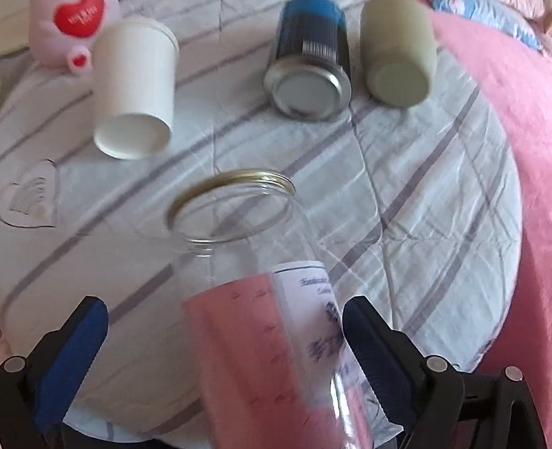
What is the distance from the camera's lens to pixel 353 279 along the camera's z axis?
180 mm

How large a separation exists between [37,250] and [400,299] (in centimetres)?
23.8

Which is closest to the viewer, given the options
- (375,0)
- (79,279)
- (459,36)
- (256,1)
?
(79,279)

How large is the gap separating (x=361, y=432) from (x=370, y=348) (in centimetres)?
3.6

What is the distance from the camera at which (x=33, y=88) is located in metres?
0.233

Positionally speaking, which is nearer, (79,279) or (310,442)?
(310,442)

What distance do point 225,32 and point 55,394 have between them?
0.340 meters

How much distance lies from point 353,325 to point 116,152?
7.29 inches

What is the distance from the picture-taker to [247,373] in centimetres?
9.8

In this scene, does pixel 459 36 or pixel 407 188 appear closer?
pixel 407 188

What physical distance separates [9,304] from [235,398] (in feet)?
0.576

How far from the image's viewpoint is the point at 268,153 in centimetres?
21.7

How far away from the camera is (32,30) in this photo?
0.204m

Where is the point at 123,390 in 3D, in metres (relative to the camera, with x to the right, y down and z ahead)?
(-0.083, 0.097, 0.143)

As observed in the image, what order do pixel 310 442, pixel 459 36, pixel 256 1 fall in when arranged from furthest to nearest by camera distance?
pixel 459 36
pixel 256 1
pixel 310 442

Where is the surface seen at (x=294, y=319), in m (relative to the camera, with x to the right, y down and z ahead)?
(0.007, 0.033, 0.106)

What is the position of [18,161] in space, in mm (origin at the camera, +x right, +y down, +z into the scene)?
(-216, -53, 192)

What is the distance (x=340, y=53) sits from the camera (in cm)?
19.9

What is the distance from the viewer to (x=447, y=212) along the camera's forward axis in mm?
206

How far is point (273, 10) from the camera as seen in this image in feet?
1.037

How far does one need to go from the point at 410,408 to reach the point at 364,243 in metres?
0.130

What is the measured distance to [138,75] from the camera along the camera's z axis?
174mm

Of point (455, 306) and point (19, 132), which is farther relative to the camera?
point (19, 132)
